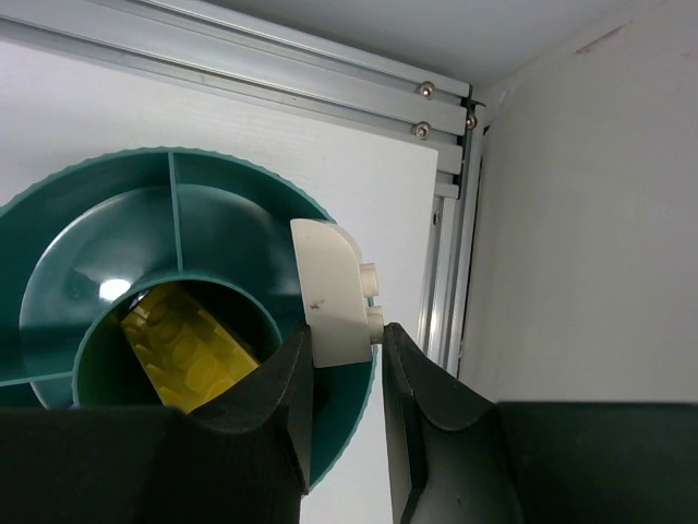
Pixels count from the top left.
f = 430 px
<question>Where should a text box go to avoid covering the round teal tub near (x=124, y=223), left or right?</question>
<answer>Right</answer>
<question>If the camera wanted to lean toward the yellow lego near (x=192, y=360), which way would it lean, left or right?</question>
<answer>Left</answer>
